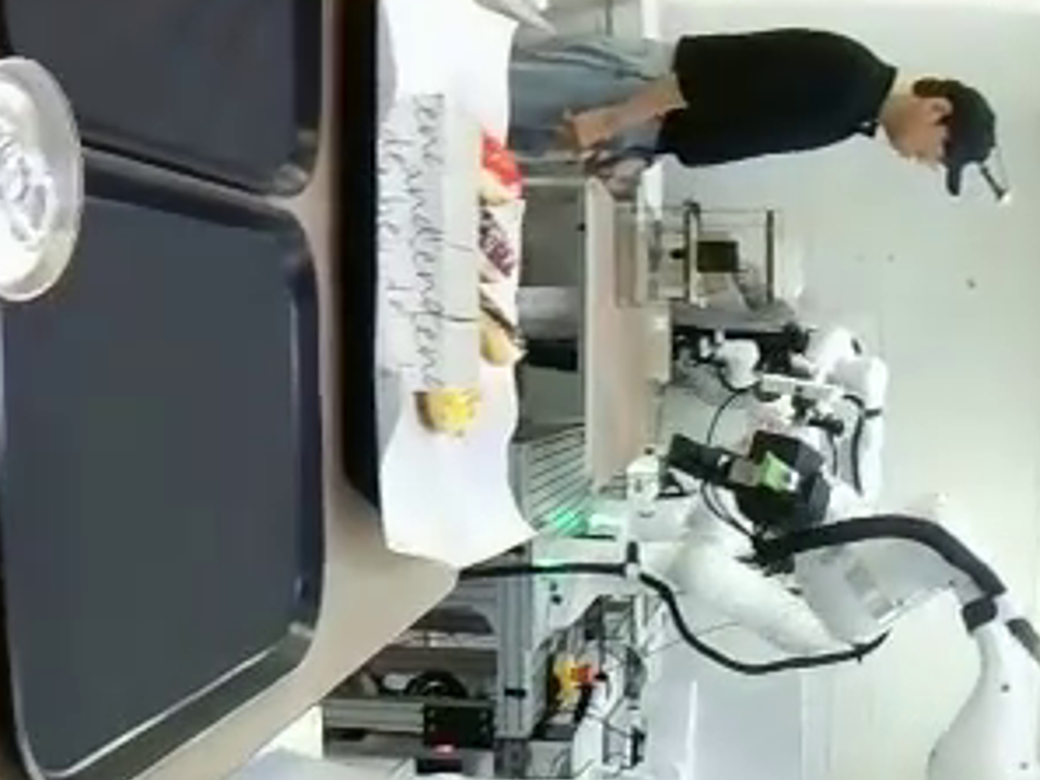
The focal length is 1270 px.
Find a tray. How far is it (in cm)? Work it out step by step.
Location: (152, 396)
Opposite edges: (145, 168), (162, 758)
Size in pixels = sqrt((162 - 145)^2 + (758 - 168)^2) = 590 px
Physical size ≈ 26.9 cm
Depth = focal length * physical size / size in pixels = 1270 * 26.9 / 590 = 57.9 cm
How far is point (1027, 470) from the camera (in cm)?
492.8
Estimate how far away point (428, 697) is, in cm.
295.5
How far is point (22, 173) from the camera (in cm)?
24.2
